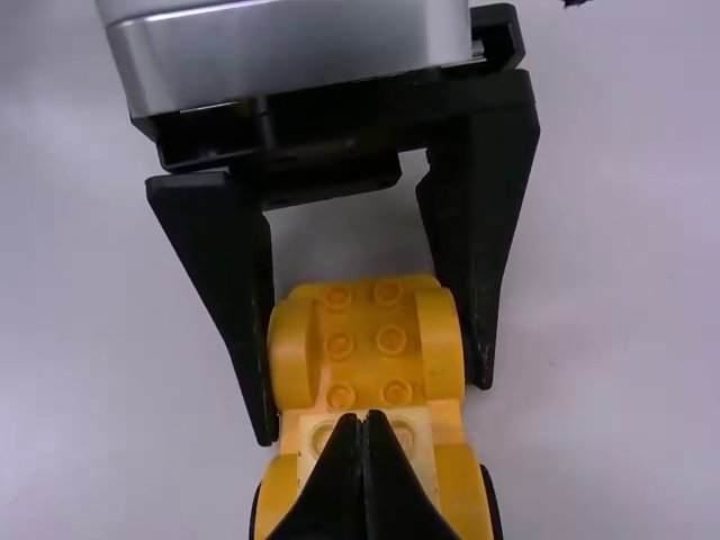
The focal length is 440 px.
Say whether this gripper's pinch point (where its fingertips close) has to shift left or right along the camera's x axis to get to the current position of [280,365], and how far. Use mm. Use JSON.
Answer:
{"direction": "left", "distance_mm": 23}

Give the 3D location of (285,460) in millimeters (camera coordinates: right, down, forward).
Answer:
(-20, 48, 114)

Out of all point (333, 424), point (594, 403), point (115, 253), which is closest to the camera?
point (333, 424)

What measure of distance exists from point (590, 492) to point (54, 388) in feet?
0.597

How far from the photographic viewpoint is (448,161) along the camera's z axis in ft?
0.392

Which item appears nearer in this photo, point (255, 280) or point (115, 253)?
point (255, 280)

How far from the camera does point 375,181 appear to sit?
15.1cm

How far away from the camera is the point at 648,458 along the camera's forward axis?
12.9cm

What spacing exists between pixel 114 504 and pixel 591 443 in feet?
0.490

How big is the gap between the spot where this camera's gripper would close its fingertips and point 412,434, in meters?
0.017

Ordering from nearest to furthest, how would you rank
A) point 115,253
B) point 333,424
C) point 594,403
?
1. point 333,424
2. point 594,403
3. point 115,253

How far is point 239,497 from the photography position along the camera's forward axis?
135 mm

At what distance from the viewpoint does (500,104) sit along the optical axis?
4.18 inches

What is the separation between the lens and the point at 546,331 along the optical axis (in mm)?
151

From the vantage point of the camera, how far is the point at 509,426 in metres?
0.137

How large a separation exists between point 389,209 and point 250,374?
93 millimetres

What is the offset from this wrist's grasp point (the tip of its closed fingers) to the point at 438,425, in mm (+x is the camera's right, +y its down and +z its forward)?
(19, 5, 20)

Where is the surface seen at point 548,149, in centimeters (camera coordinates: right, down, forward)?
(8.0, -5.4, 18.9)

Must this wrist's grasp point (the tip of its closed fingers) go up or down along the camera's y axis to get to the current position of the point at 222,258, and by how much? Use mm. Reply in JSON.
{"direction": "up", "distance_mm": 39}

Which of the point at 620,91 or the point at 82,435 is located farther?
the point at 620,91

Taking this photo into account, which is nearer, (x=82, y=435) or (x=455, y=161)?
(x=455, y=161)

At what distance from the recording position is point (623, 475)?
0.128 metres

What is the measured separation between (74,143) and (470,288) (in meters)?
0.214

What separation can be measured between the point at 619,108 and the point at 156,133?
0.192 meters

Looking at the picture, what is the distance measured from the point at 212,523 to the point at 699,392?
156 millimetres

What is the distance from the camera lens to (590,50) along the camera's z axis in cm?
21.6

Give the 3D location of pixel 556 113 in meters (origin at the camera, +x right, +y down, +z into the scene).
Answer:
(0.088, -0.073, 0.199)
